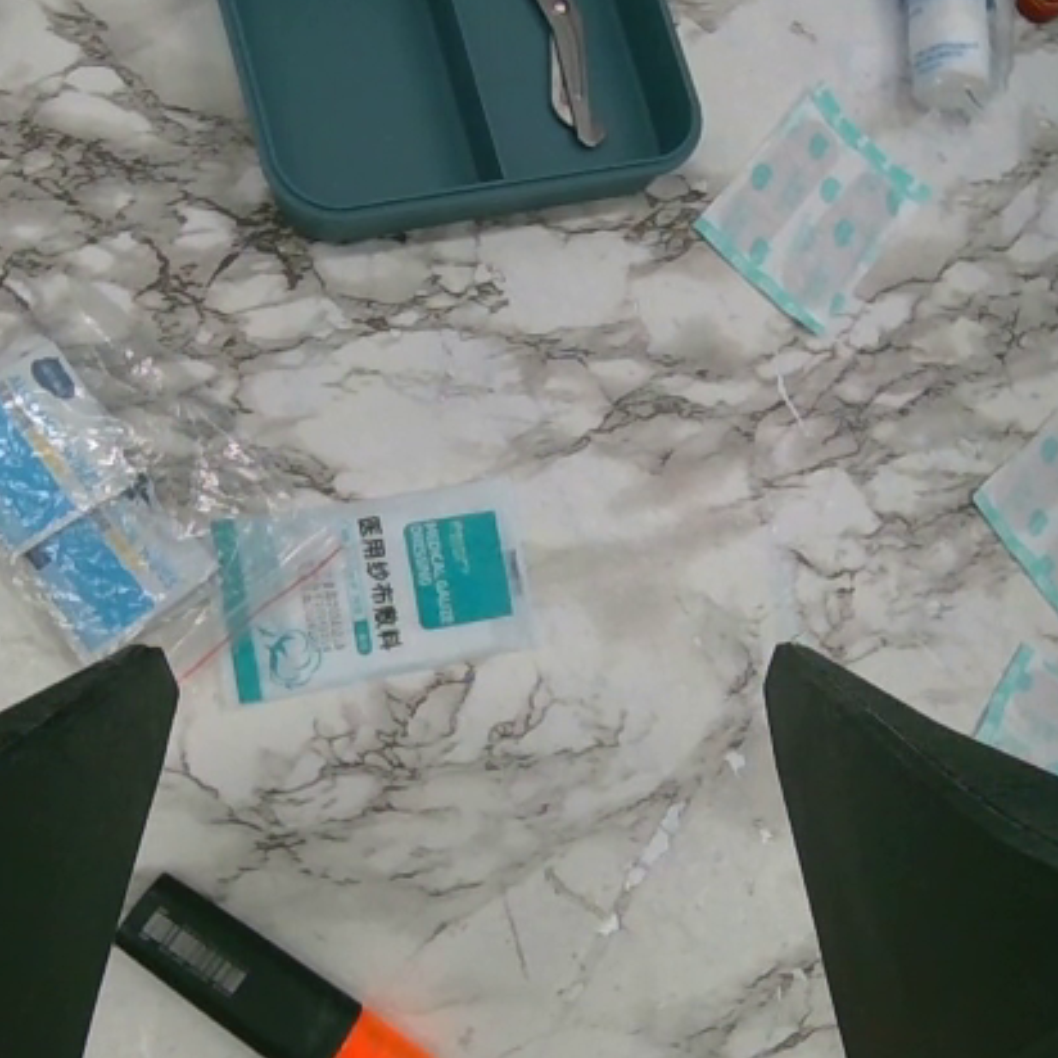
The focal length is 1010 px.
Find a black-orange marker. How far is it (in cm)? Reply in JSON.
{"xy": [281, 1005], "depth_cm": 29.3}
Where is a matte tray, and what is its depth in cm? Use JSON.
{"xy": [389, 34], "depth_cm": 36.3}
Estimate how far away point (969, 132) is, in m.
0.424
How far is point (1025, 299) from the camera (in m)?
0.418
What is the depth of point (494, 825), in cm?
33.2
